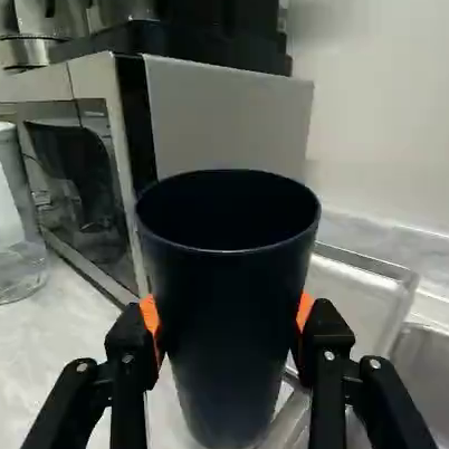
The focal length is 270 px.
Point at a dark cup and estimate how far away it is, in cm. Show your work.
Pixel: (227, 233)
Edge pixels: (184, 413), (237, 170)
Size in pixels = √((237 − 184)² + (413 − 170)²) = 249 px
Real size ≈ 14.9 cm
Distance = focal length × real size ÷ size in pixels = 270 × 14.9 ÷ 249 = 16.2 cm
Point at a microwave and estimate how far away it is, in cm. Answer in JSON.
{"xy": [110, 122], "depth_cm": 24.2}
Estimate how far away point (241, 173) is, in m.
0.16
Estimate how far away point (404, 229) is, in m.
0.48
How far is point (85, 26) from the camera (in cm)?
38.7
